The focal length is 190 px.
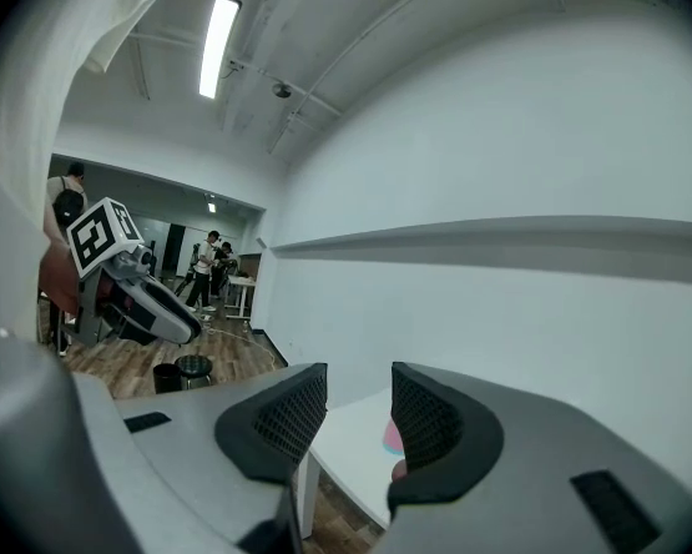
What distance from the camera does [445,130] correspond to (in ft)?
2.484

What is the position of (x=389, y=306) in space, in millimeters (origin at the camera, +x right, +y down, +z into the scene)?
(259, 177, 1105)

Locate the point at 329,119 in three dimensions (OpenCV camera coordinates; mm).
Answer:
(-235, -1998, 1977)

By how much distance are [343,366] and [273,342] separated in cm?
176.9

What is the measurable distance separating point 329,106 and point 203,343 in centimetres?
340.3

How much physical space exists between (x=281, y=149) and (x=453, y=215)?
3.272m

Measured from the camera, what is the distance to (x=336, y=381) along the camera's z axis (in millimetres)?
1401

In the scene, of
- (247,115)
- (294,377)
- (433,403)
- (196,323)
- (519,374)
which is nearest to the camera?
(433,403)

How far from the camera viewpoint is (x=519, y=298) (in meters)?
0.572

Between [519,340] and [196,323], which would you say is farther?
[519,340]

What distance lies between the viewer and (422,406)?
0.250ft

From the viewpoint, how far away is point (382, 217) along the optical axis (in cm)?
104.9

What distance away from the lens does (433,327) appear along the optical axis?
33.81 inches

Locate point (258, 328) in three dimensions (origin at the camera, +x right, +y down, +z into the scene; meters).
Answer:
(-1.584, 0.939, 3.245)

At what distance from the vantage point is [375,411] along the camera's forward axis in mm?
551

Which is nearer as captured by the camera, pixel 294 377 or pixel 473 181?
pixel 294 377

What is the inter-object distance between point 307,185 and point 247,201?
4.615 feet

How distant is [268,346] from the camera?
2.762 m

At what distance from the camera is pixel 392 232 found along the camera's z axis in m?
1.060

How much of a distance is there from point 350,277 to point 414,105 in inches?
52.29

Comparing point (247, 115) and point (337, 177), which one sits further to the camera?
point (247, 115)

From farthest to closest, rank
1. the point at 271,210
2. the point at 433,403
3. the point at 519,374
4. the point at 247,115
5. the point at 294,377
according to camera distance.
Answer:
the point at 271,210, the point at 247,115, the point at 519,374, the point at 294,377, the point at 433,403

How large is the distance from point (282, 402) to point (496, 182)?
885mm
